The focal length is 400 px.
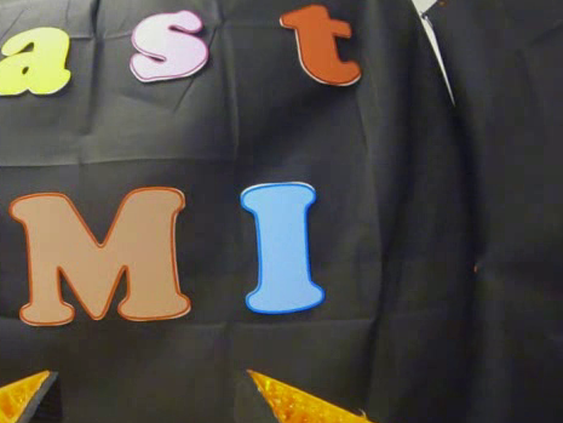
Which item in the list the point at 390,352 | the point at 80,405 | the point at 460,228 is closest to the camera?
the point at 80,405

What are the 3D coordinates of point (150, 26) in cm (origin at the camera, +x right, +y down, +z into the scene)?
(-29.3, -54.6, 88.6)

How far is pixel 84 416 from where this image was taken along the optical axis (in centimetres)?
65.5

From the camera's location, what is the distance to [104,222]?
72.6 centimetres

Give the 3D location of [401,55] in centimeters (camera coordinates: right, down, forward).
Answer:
(35.0, -45.7, 96.5)

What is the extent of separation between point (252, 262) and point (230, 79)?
1.507ft

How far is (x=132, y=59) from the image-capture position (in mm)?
849

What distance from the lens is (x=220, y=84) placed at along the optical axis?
85.3cm

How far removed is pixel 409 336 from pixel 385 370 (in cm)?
9.6

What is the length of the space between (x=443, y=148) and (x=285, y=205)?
44.4cm

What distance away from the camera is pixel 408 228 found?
862 millimetres

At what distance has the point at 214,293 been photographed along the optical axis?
0.756 meters

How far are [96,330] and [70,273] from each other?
5.54 inches

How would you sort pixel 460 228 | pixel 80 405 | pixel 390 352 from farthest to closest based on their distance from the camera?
1. pixel 460 228
2. pixel 390 352
3. pixel 80 405

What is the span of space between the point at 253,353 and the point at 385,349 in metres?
0.289

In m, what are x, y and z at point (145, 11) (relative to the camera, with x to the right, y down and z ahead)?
(-0.312, -0.616, 0.907)

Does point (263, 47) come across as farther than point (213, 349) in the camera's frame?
Yes

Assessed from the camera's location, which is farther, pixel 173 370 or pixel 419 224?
pixel 419 224

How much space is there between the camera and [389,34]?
0.978 metres

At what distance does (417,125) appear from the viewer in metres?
0.925

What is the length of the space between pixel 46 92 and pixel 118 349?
27.42 inches

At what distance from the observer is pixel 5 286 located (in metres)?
0.665

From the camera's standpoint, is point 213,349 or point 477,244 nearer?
point 213,349
